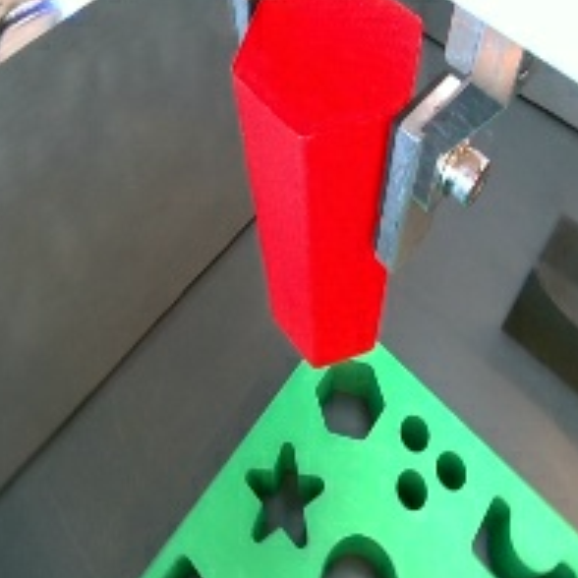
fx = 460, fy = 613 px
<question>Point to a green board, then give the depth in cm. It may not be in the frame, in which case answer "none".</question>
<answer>(228,549), 31 cm</answer>
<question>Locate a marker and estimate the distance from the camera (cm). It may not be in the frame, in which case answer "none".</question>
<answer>none</answer>
